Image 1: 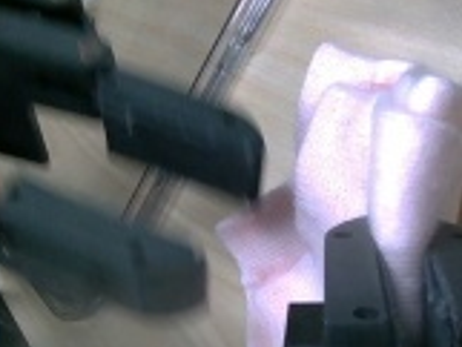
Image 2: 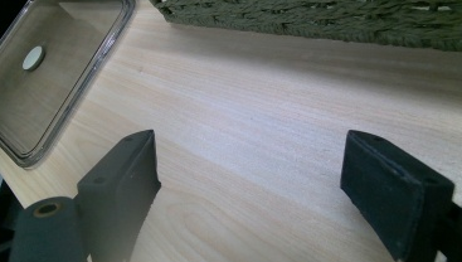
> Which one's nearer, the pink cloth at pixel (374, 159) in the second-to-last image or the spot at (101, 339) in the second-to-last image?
the pink cloth at pixel (374, 159) in the second-to-last image
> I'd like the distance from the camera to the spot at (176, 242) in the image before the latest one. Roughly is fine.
approximately 0.12 metres
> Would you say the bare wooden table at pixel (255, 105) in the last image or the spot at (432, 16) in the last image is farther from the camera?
the bare wooden table at pixel (255, 105) in the last image
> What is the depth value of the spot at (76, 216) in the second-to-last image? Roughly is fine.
approximately 0.12 metres
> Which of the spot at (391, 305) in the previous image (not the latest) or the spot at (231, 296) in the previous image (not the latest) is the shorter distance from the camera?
the spot at (391, 305) in the previous image (not the latest)
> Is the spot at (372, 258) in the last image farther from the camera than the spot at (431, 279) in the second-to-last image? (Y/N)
Y
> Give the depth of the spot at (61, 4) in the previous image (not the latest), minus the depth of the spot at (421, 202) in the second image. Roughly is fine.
0.10 metres
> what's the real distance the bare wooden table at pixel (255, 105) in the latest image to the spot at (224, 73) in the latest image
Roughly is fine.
approximately 0.04 metres
